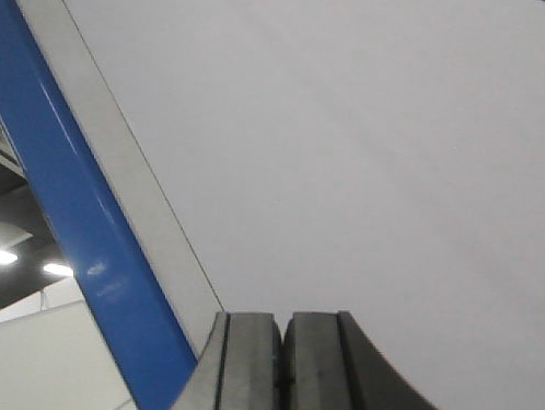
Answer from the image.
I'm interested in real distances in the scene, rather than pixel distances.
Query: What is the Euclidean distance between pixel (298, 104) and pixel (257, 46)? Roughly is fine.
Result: 5 cm
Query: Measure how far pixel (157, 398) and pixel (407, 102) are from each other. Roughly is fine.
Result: 26 cm
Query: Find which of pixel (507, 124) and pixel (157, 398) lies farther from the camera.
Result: pixel (157, 398)
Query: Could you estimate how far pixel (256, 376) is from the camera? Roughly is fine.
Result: 9 cm
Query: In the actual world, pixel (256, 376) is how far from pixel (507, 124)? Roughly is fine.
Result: 26 cm
